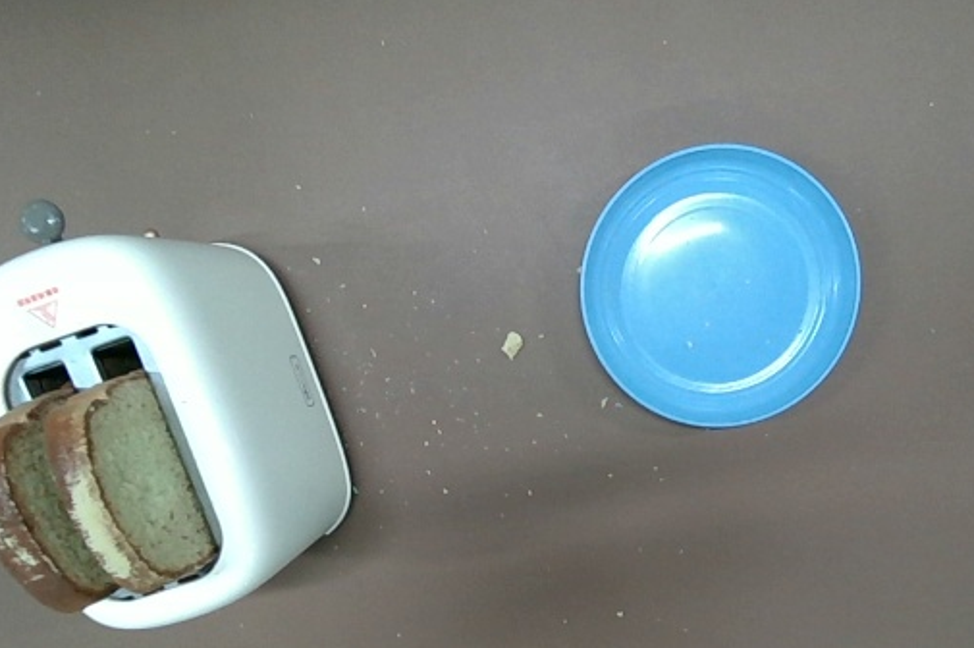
would the blue plate be more than 15 inches across
(yes/no) Answer: no
Kindly provide the distance between the blue plate @ (x=718, y=274) and the toaster @ (x=85, y=311). I need it in inches. No need to be exact. Tell me briefly. Answer: Straight-line distance, the blue plate @ (x=718, y=274) to the toaster @ (x=85, y=311): 16 inches.
